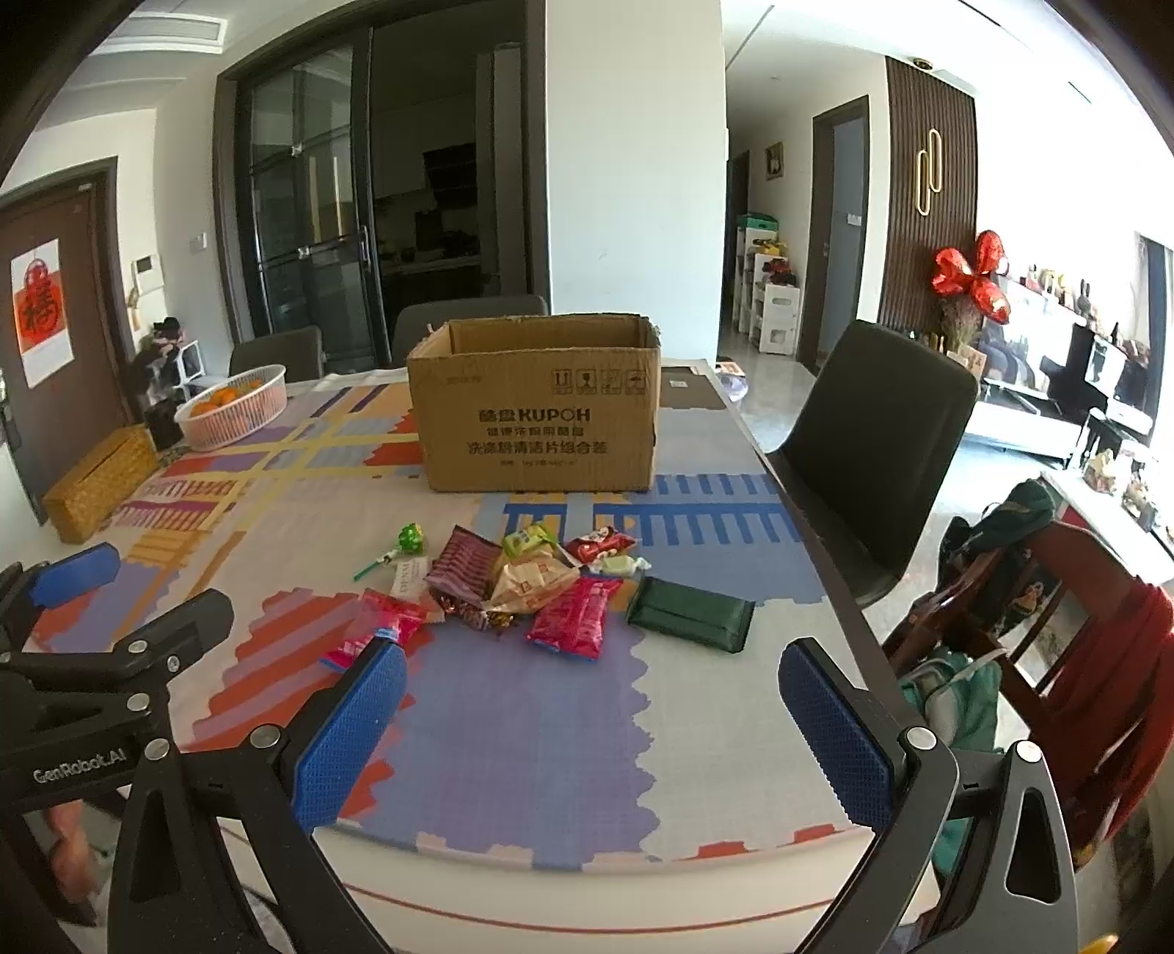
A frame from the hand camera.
**How long would the dark green packet be if I held it up to a ruler?
(A) 8.8cm (B) 19.7cm (C) 13.1cm (D) 5.9cm**
(A)

**How far do you reckon the cardboard box at (x=552, y=402) is from the dark green packet at (x=666, y=607)?
(A) 4.2cm (B) 20.4cm (C) 1.9cm (D) 9.3cm**
(B)

**Which sits in front relative to the camera, the cardboard box at (x=552, y=402) or the dark green packet?
(A) the dark green packet (B) the cardboard box**
(A)

